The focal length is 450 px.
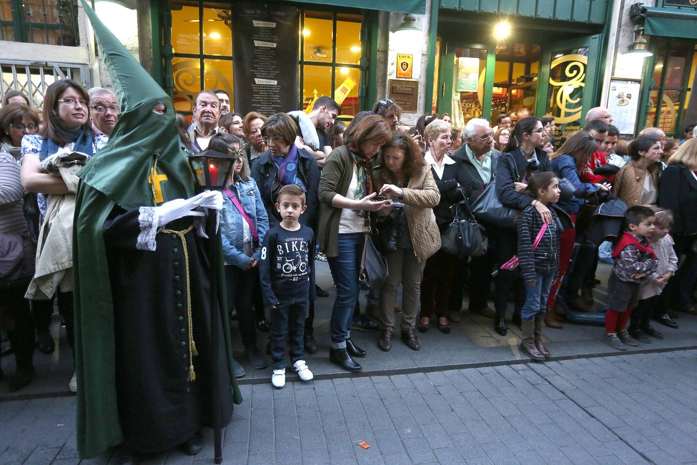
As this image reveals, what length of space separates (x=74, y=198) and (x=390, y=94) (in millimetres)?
5737

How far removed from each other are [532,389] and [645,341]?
1.82 metres

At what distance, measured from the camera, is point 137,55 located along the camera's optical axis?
22.6 ft

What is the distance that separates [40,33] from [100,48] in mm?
5782

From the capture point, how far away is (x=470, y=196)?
15.0ft

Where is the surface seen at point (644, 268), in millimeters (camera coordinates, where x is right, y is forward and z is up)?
(2772, 4238, -337)

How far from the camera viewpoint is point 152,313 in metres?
2.55

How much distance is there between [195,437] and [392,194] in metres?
2.21

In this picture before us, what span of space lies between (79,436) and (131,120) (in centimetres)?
175

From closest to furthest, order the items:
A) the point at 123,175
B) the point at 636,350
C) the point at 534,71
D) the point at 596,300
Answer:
the point at 123,175 → the point at 636,350 → the point at 596,300 → the point at 534,71

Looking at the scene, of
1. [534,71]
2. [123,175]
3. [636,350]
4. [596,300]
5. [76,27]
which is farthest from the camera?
[534,71]

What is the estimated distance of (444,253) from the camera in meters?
4.57

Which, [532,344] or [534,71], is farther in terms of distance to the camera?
[534,71]

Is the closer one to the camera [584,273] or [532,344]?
[532,344]

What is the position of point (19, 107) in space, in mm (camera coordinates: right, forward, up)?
(-2822, 3881, 1071)

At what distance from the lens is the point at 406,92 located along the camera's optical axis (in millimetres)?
7824

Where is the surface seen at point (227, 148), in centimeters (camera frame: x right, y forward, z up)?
(-87, 326, 61)

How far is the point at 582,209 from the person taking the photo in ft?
16.5

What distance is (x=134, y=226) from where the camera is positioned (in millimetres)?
2359

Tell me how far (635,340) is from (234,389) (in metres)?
3.99

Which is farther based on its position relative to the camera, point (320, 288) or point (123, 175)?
point (320, 288)

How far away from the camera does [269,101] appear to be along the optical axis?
751 centimetres

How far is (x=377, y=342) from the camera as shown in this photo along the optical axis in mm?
4336
